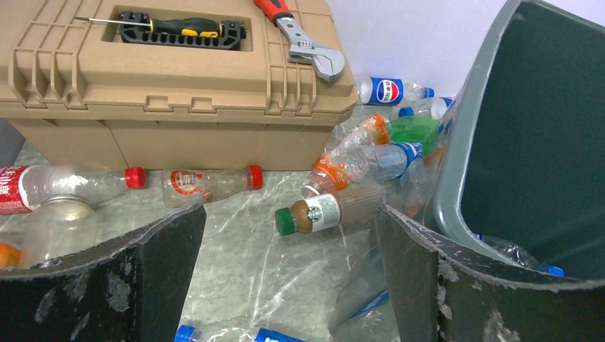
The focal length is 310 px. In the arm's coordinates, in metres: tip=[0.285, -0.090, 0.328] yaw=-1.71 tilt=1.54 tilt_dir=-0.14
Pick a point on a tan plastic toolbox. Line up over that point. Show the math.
Tan plastic toolbox: pixel (114, 103)
Going straight down, the gripper lands at: (248, 331)
Error right in the image ≈ -0.181 m
Error up in the image ≈ 0.188 m
Image right, in the arm's axes = (cos(yaw), sin(yaw)) = (cos(-1.71), sin(-1.71)) = (-0.139, -0.990)
Image up, in the arm's axes = (-sin(yaw), cos(yaw)) = (0.990, -0.139)
Move = error right × image right + error up × image up = -0.181 × (-0.139, -0.990) + 0.188 × (0.990, -0.139) = (0.211, 0.153) m
Goal = tip + move = (0.285, -0.090) + (0.211, 0.153) = (0.496, 0.063) m
Length of the move = √(0.211² + 0.153²) = 0.261 m
Lined up before moving (within 0.02 m)? 0.261 ≥ 0.02, so no
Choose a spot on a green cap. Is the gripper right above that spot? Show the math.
Green cap: pixel (284, 221)
Going straight down, the gripper lands at: (248, 331)
Error right in the image ≈ 0.034 m
Error up in the image ≈ 0.142 m
Image right, in the arm's axes = (cos(yaw), sin(yaw)) = (cos(-1.71), sin(-1.71)) = (-0.139, -0.990)
Image up, in the arm's axes = (-sin(yaw), cos(yaw)) = (0.990, -0.139)
Move = error right × image right + error up × image up = 0.034 × (-0.139, -0.990) + 0.142 × (0.990, -0.139) = (0.136, -0.053) m
Goal = tip + move = (0.285, -0.090) + (0.136, -0.053) = (0.421, -0.143) m
Length of the move = √(0.136² + (-0.053)²) = 0.146 m
Lined up (within 0.02 m)? 0.146 ≥ 0.02, so no
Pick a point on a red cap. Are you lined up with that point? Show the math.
Red cap: pixel (255, 171)
Going straight down, the gripper lands at: (248, 331)
Error right in the image ≈ -0.017 m (measured in the arm's xy plane; from this camera angle, the point appears right of the landing spot)
Error up in the image ≈ 0.226 m
Image right, in the arm's axes = (cos(yaw), sin(yaw)) = (cos(-1.71), sin(-1.71)) = (-0.139, -0.990)
Image up, in the arm's axes = (-sin(yaw), cos(yaw)) = (0.990, -0.139)
Move = error right × image right + error up × image up = -0.017 × (-0.139, -0.990) + 0.226 × (0.990, -0.139) = (0.226, -0.015) m
Goal = tip + move = (0.285, -0.090) + (0.226, -0.015) = (0.511, -0.105) m
Length of the move = √(0.226² + (-0.015)²) = 0.226 m
Lined up (within 0.02 m)? 0.226 ≥ 0.02, so no
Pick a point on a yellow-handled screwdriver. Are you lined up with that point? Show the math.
Yellow-handled screwdriver: pixel (192, 26)
Going straight down, the gripper lands at: (248, 331)
Error right in the image ≈ -0.118 m
Error up in the image ≈ 0.295 m
Image right, in the arm's axes = (cos(yaw), sin(yaw)) = (cos(-1.71), sin(-1.71)) = (-0.139, -0.990)
Image up, in the arm's axes = (-sin(yaw), cos(yaw)) = (0.990, -0.139)
Move = error right × image right + error up × image up = -0.118 × (-0.139, -0.990) + 0.295 × (0.990, -0.139) = (0.308, 0.076) m
Goal = tip + move = (0.285, -0.090) + (0.308, 0.076) = (0.593, -0.014) m
Length of the move = √(0.308² + 0.076²) = 0.317 m
Lined up (within 0.02 m)? 0.317 ≥ 0.02, so no
